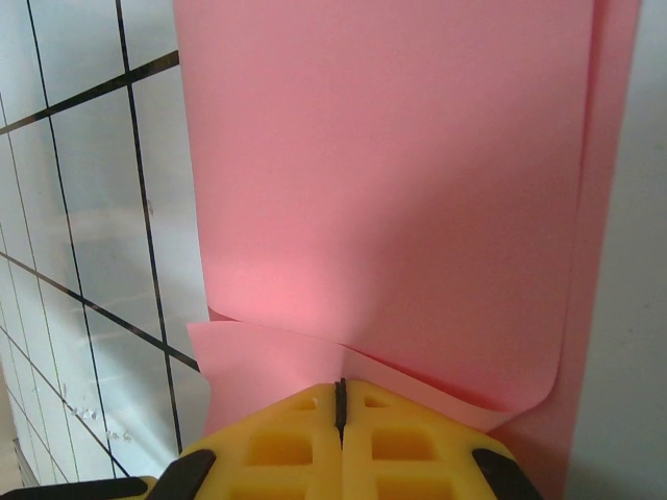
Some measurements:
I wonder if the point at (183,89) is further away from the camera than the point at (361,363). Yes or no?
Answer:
yes
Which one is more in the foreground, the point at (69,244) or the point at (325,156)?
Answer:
the point at (325,156)
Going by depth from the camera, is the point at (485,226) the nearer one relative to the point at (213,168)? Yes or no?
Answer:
yes
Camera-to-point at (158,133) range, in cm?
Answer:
13.3 centimeters
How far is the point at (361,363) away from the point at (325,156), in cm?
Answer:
4.6 centimeters
